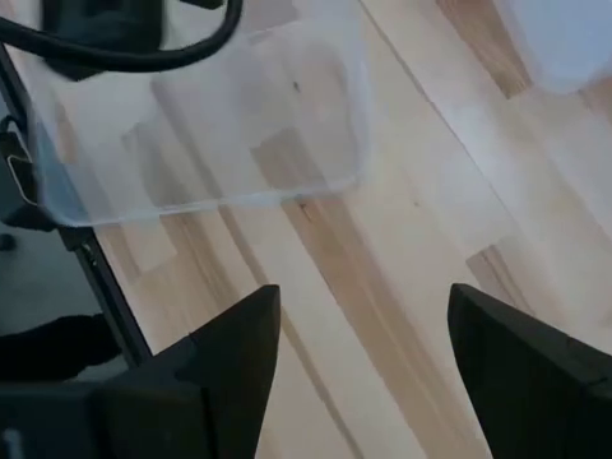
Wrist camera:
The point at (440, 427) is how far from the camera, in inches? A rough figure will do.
11 in
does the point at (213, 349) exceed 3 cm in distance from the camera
yes
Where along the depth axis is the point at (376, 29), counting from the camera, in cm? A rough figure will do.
32 cm
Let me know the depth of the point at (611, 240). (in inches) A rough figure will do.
10 in
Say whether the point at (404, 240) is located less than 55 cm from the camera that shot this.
yes
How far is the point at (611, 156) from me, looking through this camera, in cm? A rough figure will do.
27 cm
